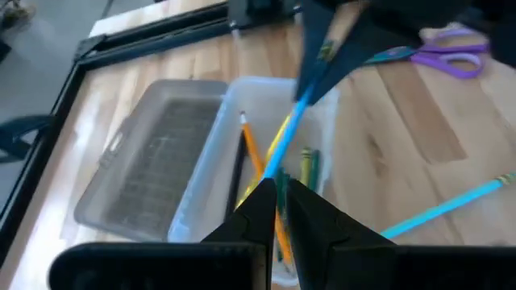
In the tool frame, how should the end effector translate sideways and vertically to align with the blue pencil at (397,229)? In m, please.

right 0.115 metres, down 0.095 metres

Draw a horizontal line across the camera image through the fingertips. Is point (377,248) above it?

no

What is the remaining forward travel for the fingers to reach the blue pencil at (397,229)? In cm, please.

roughly 10.1 centimetres

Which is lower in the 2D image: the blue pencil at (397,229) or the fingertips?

the blue pencil at (397,229)

